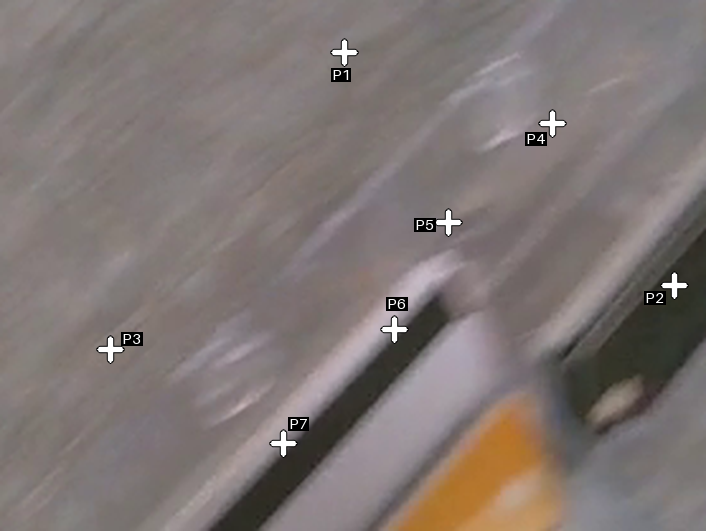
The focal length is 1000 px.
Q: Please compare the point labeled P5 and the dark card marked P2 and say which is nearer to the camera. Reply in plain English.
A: The dark card marked P2 is closest.
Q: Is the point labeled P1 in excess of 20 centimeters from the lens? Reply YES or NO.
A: YES
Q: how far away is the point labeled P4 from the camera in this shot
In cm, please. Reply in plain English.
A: Its depth is about 35.8 centimeters.
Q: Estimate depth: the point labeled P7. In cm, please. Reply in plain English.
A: About 18.8 centimeters.
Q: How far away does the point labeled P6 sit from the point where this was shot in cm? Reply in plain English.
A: Estimated at 20.0 centimeters.
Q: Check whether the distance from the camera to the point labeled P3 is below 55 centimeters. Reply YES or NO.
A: YES
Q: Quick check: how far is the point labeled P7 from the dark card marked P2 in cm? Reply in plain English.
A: roughly 11.2 centimeters
